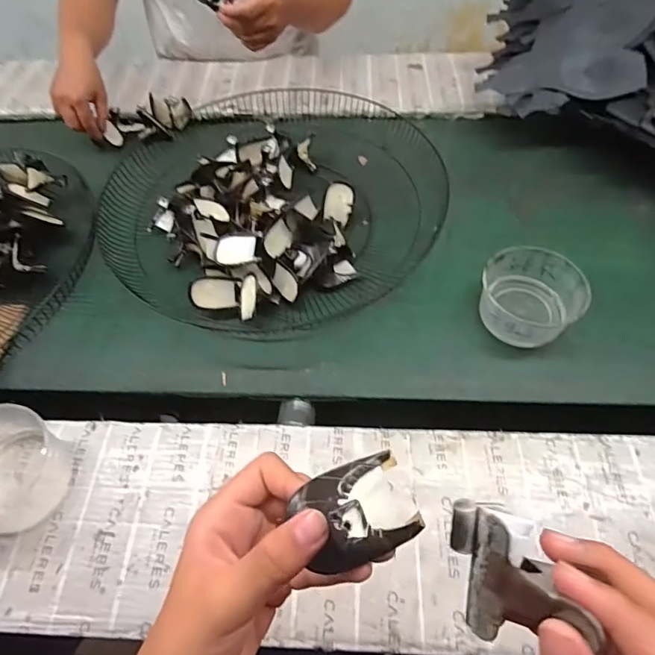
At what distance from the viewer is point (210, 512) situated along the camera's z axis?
0.24m

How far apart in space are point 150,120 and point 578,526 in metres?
0.88

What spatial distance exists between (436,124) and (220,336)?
1.856ft

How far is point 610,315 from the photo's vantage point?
0.57 m

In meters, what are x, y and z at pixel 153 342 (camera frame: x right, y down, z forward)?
(-0.220, 0.018, 0.569)

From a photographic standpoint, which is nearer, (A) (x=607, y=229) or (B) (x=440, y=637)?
(B) (x=440, y=637)

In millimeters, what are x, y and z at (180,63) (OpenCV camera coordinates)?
(-308, -555, 945)

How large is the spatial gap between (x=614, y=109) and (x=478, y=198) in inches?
9.29

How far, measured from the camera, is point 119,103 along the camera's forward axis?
2.773 ft

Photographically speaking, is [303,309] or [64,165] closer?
[303,309]

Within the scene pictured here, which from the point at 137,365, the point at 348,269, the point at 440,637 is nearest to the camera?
the point at 440,637

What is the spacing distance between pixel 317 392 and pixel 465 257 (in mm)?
285

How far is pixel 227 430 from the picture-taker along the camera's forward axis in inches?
19.50

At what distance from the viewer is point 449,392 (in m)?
0.54

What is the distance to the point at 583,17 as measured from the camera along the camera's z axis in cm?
70.7

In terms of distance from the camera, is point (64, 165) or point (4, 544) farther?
point (64, 165)

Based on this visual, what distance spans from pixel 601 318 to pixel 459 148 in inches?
14.88

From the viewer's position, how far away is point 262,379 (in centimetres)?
55.0

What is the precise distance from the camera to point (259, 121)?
0.82 m

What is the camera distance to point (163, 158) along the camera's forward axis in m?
0.76

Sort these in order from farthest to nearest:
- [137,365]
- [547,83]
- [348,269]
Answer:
[547,83], [348,269], [137,365]

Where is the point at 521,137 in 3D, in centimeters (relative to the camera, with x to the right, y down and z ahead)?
(34.1, -33.4, 79.3)

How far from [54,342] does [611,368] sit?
68.4 cm
